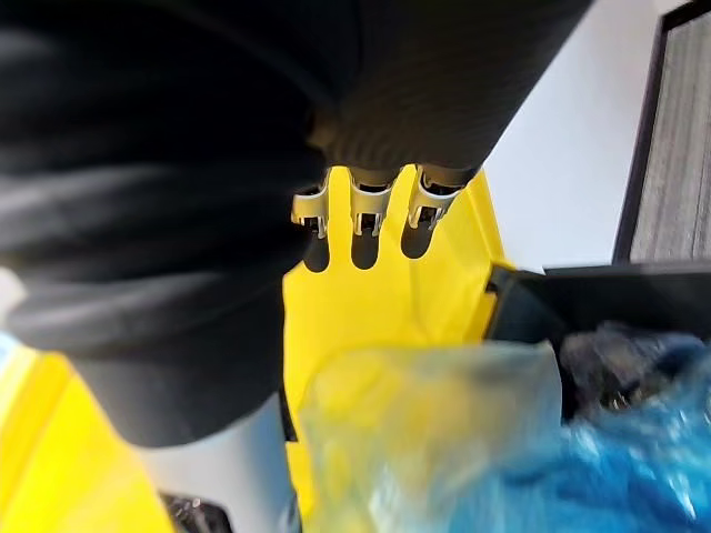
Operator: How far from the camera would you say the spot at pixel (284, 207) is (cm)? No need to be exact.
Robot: 6 cm
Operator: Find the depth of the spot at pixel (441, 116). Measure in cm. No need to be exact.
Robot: 7 cm
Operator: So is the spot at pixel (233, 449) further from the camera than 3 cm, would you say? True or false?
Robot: true
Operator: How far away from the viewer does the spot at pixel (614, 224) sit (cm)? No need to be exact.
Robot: 64 cm
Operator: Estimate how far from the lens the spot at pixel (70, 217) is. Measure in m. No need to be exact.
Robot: 0.04 m
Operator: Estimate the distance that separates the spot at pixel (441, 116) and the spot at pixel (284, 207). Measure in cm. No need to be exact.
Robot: 4 cm
